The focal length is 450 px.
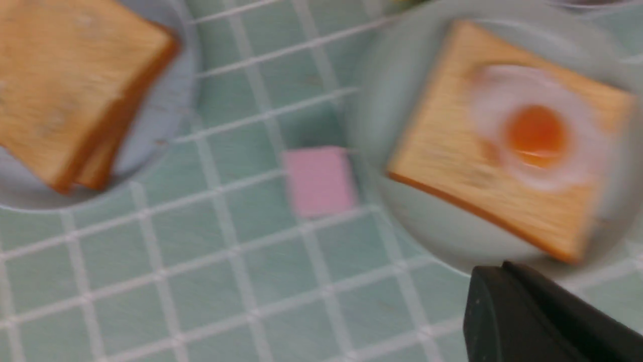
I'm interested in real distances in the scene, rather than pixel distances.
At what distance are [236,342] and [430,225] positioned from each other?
0.140 metres

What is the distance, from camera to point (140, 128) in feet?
0.984

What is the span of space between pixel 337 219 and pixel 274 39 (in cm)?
14.0

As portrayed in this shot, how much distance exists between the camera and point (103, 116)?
27.9cm

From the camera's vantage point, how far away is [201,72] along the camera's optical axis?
32.3 centimetres

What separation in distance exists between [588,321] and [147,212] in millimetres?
269

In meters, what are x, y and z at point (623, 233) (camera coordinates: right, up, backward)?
(0.178, -0.028, -0.272)

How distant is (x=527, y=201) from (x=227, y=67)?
21.8cm

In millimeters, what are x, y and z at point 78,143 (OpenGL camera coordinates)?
(-148, 26, -274)

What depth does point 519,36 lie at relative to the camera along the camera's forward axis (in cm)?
31.4

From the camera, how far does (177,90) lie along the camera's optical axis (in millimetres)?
311

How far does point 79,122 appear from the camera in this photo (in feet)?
0.908

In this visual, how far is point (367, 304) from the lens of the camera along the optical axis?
0.281m

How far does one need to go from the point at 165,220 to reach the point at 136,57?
0.105m

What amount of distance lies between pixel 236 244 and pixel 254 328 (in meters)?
0.054

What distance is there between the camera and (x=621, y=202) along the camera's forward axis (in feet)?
0.930

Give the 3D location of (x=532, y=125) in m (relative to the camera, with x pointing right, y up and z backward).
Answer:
(0.119, 0.035, -0.262)

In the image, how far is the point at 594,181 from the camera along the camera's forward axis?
25.2 centimetres
